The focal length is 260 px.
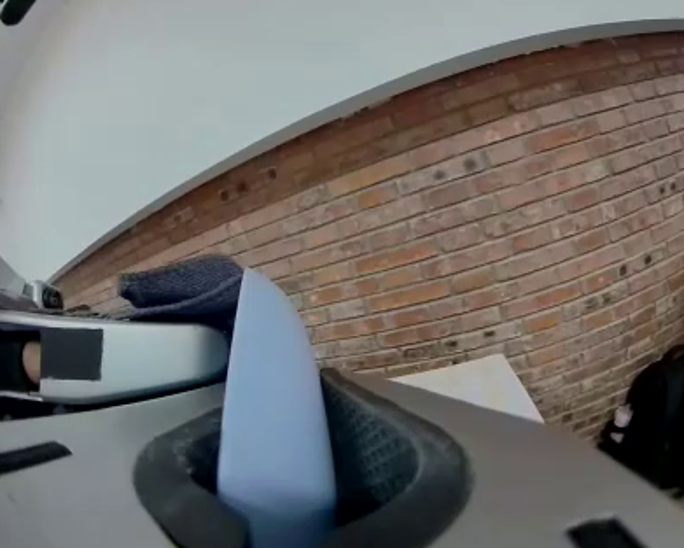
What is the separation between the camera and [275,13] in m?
0.508

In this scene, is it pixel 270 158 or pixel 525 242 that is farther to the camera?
pixel 270 158

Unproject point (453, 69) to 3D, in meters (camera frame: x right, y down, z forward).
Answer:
(0.299, -0.498, 0.530)

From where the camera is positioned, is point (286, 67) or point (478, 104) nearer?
point (286, 67)

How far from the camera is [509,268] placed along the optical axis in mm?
705

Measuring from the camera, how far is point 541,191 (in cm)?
63.4

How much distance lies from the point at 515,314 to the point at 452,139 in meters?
0.532

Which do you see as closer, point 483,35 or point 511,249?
point 483,35

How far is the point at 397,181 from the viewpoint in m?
0.711

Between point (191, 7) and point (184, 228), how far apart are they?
2.690 feet

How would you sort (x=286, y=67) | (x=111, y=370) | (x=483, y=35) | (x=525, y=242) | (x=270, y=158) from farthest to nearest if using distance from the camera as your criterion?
(x=270, y=158)
(x=525, y=242)
(x=286, y=67)
(x=483, y=35)
(x=111, y=370)

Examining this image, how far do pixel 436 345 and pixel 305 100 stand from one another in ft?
2.597

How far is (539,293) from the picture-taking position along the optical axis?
0.702 meters

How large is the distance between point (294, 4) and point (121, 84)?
30.09 inches

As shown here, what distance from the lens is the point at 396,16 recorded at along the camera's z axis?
46.9 centimetres

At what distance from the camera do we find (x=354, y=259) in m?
0.794

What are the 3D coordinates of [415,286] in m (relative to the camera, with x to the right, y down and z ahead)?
(0.214, 0.038, 0.774)

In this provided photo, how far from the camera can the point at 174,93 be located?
63.1 cm

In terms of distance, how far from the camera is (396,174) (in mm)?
707

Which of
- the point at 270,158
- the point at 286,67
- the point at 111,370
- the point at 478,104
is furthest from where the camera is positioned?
the point at 270,158

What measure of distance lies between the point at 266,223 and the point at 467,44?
75.5cm

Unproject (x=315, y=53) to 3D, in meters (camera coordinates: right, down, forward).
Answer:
(-0.052, -0.556, 0.532)

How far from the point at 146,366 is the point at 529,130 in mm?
893
